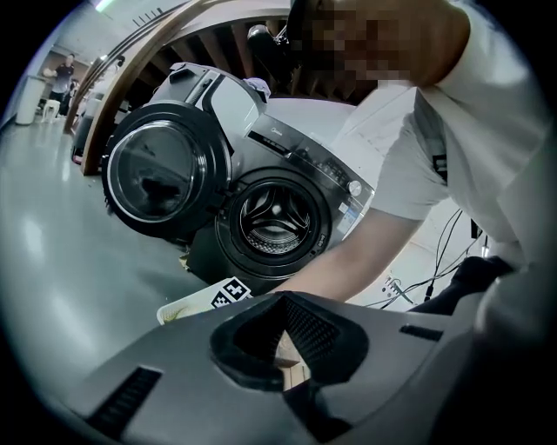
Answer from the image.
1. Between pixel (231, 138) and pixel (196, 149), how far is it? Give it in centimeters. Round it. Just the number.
37
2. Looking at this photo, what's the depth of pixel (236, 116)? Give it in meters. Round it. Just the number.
0.57
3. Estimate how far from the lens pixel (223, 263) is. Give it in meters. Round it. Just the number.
0.59
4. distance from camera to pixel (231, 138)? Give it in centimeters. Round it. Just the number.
61
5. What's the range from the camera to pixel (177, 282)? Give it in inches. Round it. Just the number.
20
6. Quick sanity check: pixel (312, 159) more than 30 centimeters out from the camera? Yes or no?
yes
